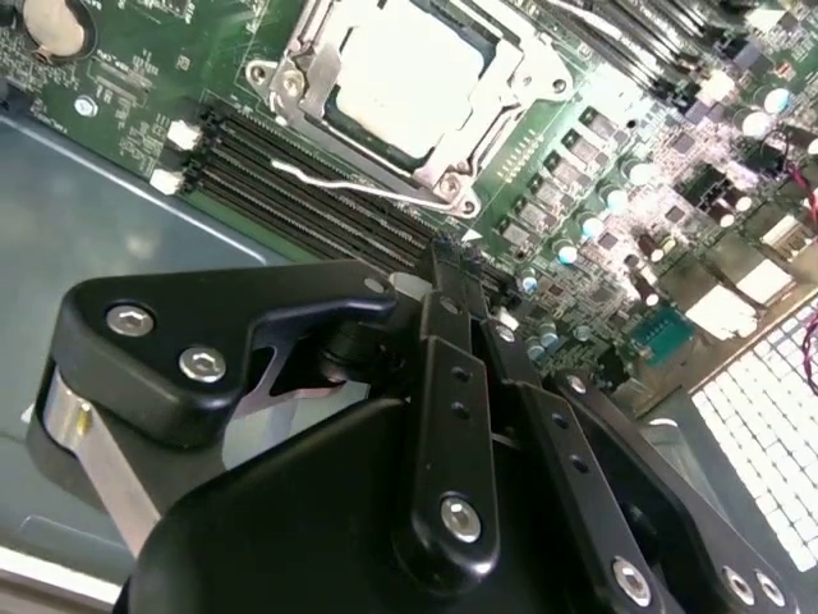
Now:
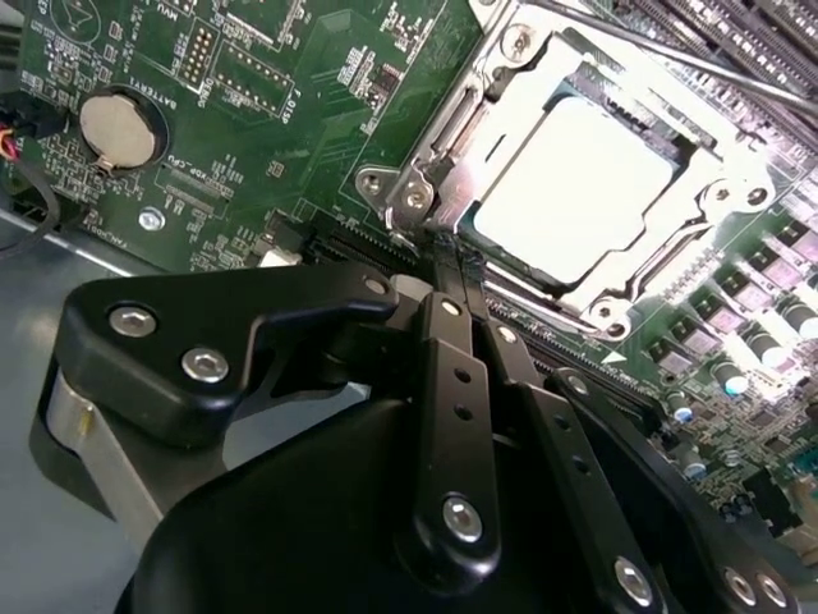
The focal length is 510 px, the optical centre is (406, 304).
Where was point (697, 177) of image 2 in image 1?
[504, 64]
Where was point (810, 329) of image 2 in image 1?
[617, 201]
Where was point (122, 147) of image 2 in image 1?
[57, 38]
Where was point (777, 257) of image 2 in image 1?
[579, 137]
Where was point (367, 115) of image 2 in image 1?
[250, 16]
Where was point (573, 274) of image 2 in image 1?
[420, 150]
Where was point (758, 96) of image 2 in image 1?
[544, 0]
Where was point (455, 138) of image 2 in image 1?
[316, 32]
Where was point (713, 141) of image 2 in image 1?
[518, 38]
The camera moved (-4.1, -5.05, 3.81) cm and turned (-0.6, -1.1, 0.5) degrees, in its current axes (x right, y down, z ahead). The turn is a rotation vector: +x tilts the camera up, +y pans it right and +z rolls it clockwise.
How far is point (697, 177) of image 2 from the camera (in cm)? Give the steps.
Match in image 1: (504, 64)
Lens distortion: small
With the camera's turn undone = (504, 64) rotated by (0.6, 1.1, -0.5) degrees = (513, 56)
Parallax in x = 513 - 697 = -184 px
Pixels from centre = 513 - 406 = 107 px
Depth = (focal length · move right - pixels from centre · move ahead) / parallax = (510 · (-4.1) - 107 · 3.81) / (-184) = (-2091 - 407.67) / (-184) = -2498.67 / (-184) = 13.6 cm
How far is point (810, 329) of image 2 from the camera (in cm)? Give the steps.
Match in image 1: (617, 201)
Lens distortion: small
With the camera's turn undone = (617, 201) rotated by (0.6, 1.1, -0.5) degrees = (628, 193)
Parallax in x = 628 - 810 = -182 px
Pixels from centre = 628 - 406 = 222 px
Depth = (focal length · move right - pixels from centre · move ahead) / parallax = (510 · (-4.1) - 222 · 3.81) / (-182) = (-2091 - 845.82) / (-182) = -2936.82 / (-182) = 16.1 cm
